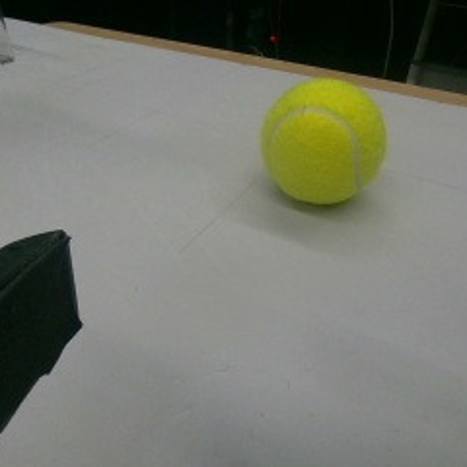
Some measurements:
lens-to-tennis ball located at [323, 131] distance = 20.1 centimeters
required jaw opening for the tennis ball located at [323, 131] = 6.3 centimeters
